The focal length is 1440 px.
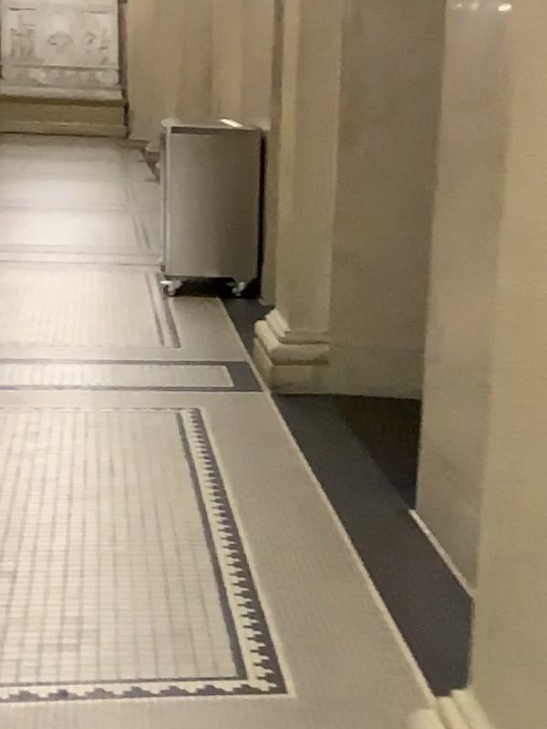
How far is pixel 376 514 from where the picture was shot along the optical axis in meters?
4.40

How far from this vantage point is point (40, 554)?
12.9 feet

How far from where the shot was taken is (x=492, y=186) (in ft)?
13.1

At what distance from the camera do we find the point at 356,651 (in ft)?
10.9

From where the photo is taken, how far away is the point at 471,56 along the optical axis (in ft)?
13.5

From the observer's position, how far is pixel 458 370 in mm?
4175

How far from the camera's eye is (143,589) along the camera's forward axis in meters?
3.71
